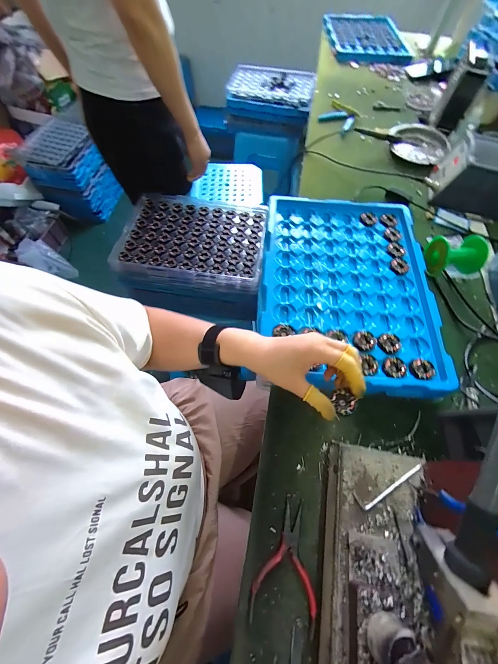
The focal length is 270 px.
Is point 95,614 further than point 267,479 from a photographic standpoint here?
No

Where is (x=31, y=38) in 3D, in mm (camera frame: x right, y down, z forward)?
(-1158, -1564, 1445)

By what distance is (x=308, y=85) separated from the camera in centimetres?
118.5

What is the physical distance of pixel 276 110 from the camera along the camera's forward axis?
1168mm

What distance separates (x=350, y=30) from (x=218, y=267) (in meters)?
1.211

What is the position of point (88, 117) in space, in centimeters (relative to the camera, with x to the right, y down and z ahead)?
(-40.3, -54.0, 68.2)

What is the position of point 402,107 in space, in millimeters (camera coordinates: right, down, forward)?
(457, -667, 806)

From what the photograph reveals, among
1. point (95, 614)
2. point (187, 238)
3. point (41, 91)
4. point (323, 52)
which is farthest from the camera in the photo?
point (41, 91)

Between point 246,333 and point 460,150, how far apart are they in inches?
25.83

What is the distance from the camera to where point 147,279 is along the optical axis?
688mm

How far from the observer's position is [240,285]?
656 millimetres

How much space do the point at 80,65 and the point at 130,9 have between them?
0.163 meters

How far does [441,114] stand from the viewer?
2.397 feet

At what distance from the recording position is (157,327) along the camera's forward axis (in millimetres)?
398

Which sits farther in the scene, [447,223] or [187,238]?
[187,238]

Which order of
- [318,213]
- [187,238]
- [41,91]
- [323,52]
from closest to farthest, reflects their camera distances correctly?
[318,213]
[187,238]
[323,52]
[41,91]

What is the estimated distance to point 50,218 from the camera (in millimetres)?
1483

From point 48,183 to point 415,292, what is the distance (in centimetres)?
190.2

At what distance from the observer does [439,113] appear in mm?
738

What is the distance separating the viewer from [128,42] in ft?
1.734

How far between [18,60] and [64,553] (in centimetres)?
225.9

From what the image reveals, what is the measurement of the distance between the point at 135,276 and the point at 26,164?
132.9cm

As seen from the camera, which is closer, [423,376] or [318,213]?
[423,376]
